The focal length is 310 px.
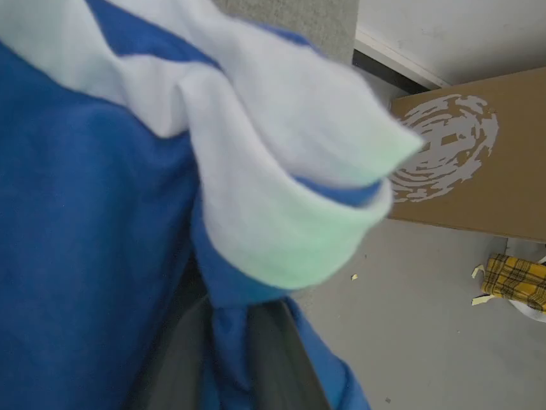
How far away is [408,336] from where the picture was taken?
68.7 centimetres

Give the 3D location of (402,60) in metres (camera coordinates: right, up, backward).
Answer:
(0.227, 0.255, -0.582)

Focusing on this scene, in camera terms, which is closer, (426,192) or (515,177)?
(515,177)

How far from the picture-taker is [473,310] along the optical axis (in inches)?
32.64

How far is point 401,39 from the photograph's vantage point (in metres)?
0.536

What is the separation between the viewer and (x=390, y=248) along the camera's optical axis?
0.635 meters

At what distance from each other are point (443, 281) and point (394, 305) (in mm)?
165

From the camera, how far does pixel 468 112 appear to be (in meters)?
0.531

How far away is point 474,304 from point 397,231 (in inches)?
14.48

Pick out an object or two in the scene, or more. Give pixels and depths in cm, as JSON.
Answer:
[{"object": "brown cardboard box", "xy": [527, 157], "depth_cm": 44.9}]

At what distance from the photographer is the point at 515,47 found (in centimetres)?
52.7

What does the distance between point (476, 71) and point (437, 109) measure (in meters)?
0.124

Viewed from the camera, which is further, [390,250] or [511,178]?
[390,250]

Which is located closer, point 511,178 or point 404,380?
point 511,178

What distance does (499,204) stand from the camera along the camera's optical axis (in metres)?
0.474

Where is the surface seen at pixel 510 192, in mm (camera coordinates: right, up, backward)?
(317, 16, -462)

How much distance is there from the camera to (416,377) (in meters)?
0.716

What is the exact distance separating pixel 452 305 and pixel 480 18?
1.921ft
